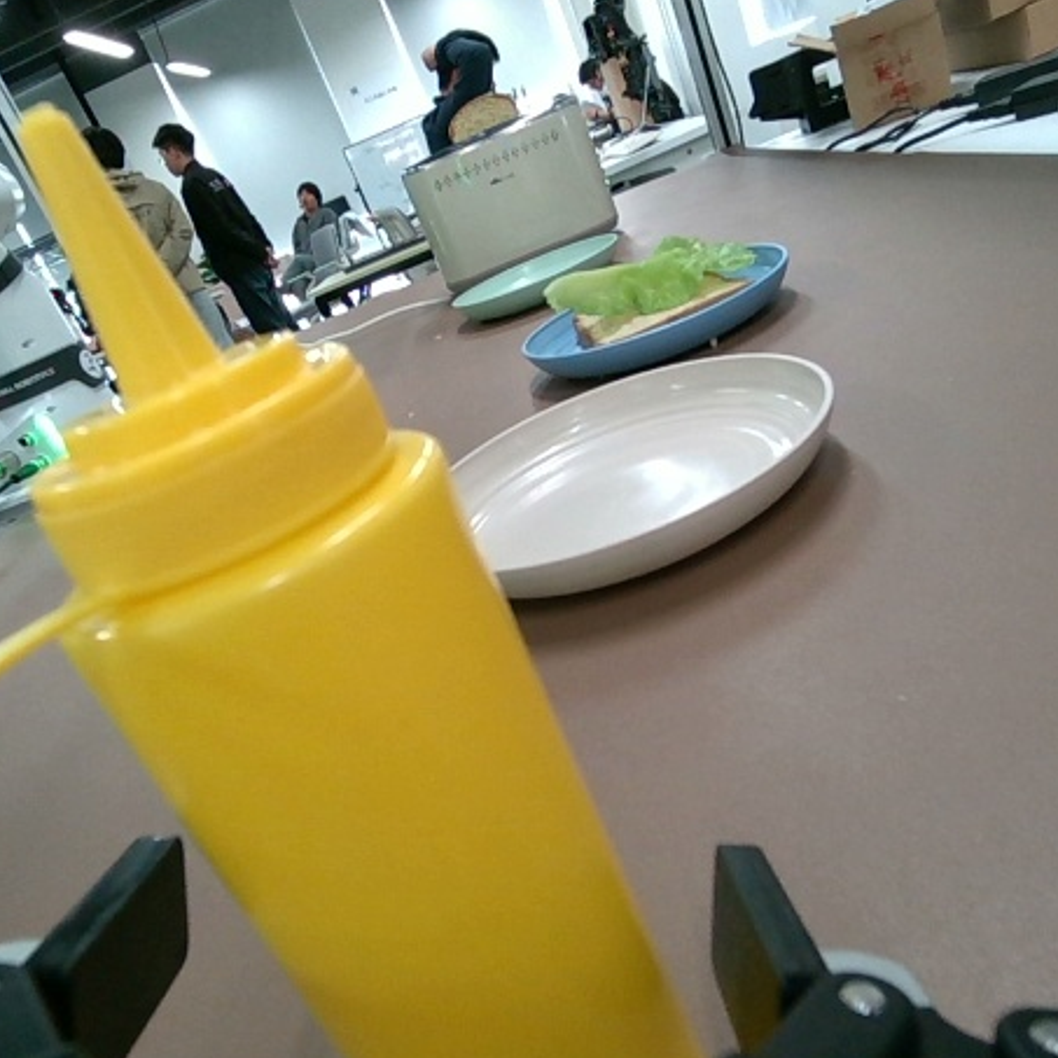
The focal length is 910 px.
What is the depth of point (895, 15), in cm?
119.2
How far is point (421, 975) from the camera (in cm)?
10.4
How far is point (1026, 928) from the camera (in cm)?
16.7
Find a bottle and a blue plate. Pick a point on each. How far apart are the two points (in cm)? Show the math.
Bottle: at (295, 641), depth ≈ 8.6 cm
Blue plate: at (648, 349), depth ≈ 57.4 cm
Offset in the image plane ≈ 16.5 cm
Depth offset = 57.4 - 8.6 = 48.8 cm
Total distance = sqrt(offset in the image plane^2 + depth offset^2) = sqrt(16.5^2 + 48.8^2) = 51.5 cm
